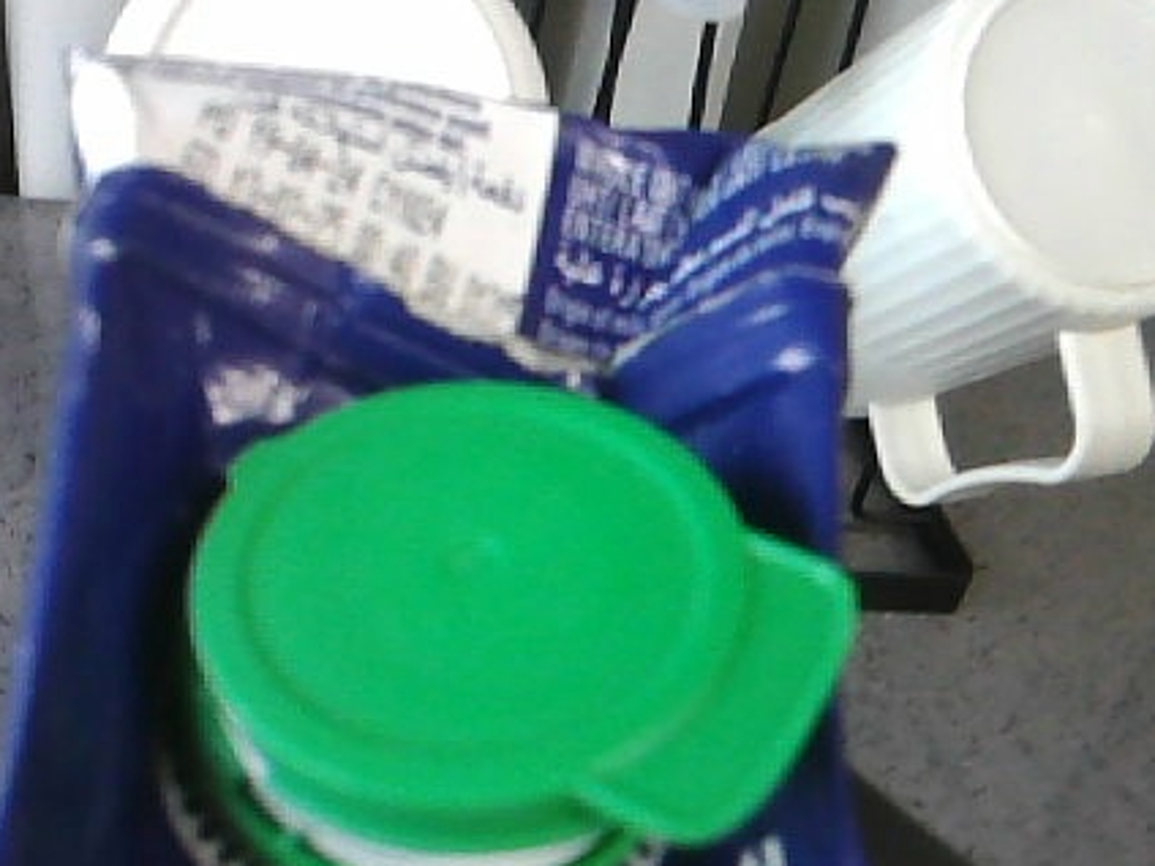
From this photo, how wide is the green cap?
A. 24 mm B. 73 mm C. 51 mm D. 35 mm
D

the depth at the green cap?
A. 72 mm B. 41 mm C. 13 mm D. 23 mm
A

